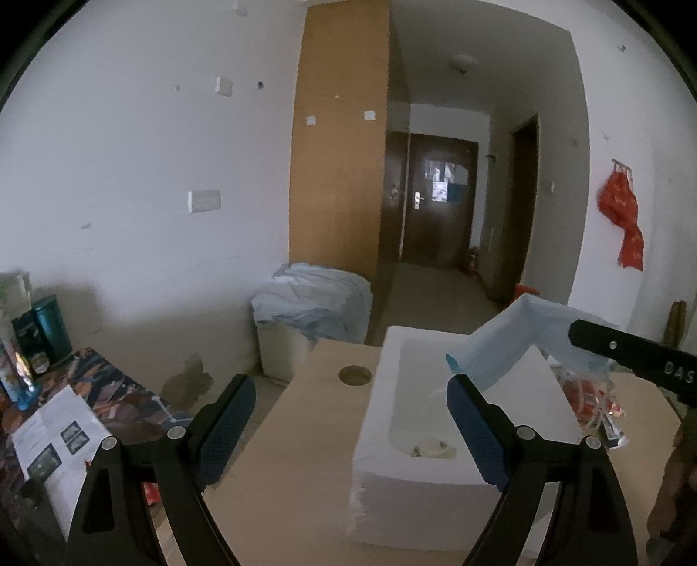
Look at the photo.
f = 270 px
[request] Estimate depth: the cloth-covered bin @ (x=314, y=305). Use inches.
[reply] Close to 51.3 inches.
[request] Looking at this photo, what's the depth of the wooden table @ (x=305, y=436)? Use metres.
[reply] Somewhere near 0.329 metres.
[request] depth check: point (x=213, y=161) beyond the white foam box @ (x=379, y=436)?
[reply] Yes.
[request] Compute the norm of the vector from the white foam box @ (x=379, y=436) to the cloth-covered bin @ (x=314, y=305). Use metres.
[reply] My estimate is 1.168 metres.
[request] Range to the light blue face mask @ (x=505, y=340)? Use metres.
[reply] 0.172 metres.
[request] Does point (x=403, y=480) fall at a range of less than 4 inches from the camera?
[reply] No.
